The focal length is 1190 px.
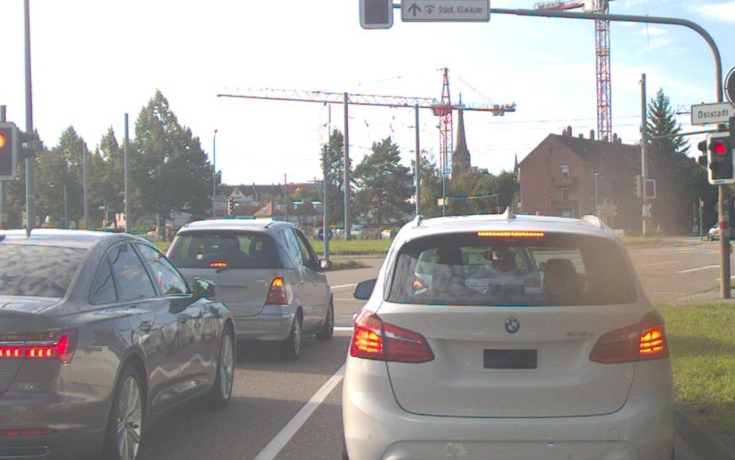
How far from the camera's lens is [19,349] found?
643cm

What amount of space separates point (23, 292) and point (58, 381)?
489mm

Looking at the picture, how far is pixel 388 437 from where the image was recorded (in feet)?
19.1

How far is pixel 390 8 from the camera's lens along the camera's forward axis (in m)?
23.1

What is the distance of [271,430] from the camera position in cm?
920

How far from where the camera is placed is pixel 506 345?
589 centimetres

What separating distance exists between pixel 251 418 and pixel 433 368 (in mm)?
4226

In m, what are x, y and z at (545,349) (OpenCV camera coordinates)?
(0.88, 0.56, 5.84)

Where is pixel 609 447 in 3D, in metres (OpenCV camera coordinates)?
(1.17, 1.00, 5.68)

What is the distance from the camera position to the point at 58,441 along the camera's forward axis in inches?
255

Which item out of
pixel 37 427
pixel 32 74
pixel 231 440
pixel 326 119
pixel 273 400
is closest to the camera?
pixel 37 427

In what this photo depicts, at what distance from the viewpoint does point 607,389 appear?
5.76 m

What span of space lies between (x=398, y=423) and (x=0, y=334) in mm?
2172

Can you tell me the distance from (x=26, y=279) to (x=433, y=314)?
8.86 ft

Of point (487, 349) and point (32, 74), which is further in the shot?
point (32, 74)

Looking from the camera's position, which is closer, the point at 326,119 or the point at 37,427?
the point at 37,427

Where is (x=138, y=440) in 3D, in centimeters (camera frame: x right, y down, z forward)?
(-141, 124, 756)

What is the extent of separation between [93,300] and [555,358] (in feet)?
9.44

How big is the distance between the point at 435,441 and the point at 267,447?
297 centimetres

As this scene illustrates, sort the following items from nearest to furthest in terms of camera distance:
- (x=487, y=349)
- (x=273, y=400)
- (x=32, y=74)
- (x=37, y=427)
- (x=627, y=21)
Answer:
(x=487, y=349)
(x=37, y=427)
(x=273, y=400)
(x=627, y=21)
(x=32, y=74)

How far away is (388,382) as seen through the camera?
5910 mm

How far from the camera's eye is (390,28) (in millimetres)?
23180
